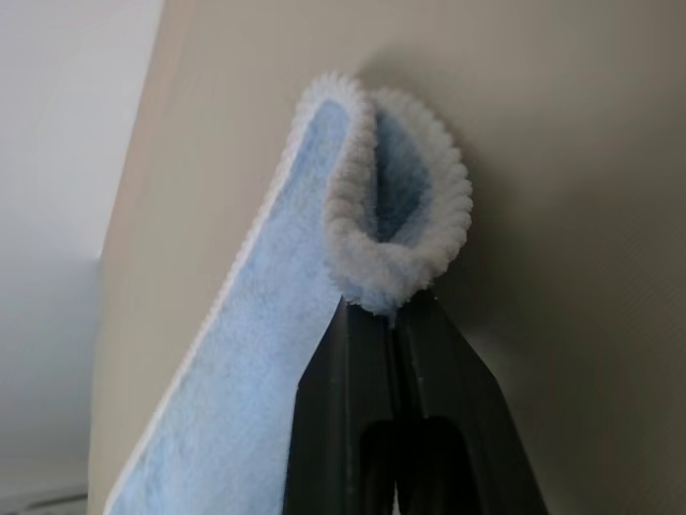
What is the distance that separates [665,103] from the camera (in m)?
0.068

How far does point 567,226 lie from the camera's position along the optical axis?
7.8cm

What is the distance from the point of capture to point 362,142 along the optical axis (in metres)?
0.093

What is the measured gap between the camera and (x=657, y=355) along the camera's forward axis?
0.068 metres

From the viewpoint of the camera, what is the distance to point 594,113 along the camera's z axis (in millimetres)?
75

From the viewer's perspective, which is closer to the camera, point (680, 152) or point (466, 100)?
point (680, 152)

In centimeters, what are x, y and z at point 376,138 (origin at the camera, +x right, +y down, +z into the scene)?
(0.9, -2.7, 9.7)

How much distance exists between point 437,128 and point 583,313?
0.155 ft

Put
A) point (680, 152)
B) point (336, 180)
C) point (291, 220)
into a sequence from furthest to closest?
point (291, 220), point (336, 180), point (680, 152)

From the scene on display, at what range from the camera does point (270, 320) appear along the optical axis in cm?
14.8

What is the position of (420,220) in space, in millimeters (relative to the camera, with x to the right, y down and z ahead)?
(17, -7, 85)

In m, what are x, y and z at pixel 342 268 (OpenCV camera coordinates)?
(0.001, 0.002, 0.073)

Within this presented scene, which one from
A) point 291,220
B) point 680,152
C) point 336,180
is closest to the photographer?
point 680,152

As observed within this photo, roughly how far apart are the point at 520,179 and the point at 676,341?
3.8 cm

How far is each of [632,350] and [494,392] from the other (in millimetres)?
28

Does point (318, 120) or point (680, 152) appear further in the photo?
point (318, 120)

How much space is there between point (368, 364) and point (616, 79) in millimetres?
66

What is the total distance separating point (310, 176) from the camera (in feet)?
0.423

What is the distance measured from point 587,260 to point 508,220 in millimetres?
16

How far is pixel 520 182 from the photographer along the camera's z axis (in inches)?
3.26

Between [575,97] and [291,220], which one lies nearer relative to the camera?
[575,97]

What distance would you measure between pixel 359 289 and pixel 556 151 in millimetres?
46

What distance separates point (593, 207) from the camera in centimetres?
7.5
